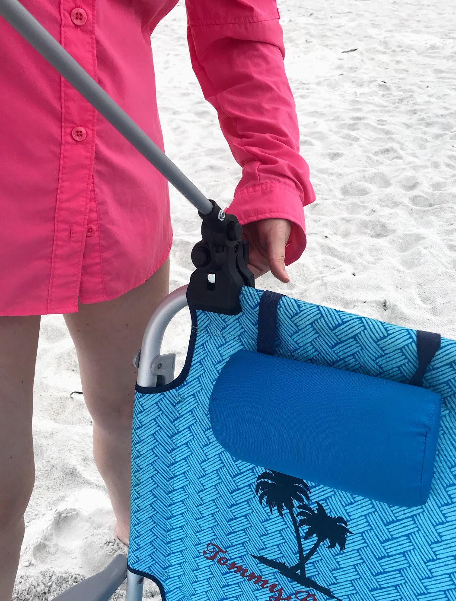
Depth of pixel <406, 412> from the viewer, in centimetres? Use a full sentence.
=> From the lens, pixel <406, 412> is about 92 centimetres away.
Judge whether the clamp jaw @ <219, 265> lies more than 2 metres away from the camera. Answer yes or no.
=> No.
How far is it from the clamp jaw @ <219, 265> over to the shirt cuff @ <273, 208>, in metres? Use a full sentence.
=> A string stretched from the clamp jaw @ <219, 265> to the shirt cuff @ <273, 208> would measure 0.18 metres.
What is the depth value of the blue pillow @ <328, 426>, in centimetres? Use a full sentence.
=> The camera sees the blue pillow @ <328, 426> at a depth of 94 centimetres.
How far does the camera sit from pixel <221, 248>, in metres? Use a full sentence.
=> Relative to the camera, pixel <221, 248> sits at a depth of 0.97 metres.
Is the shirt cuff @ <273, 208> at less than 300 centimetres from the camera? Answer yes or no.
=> Yes.
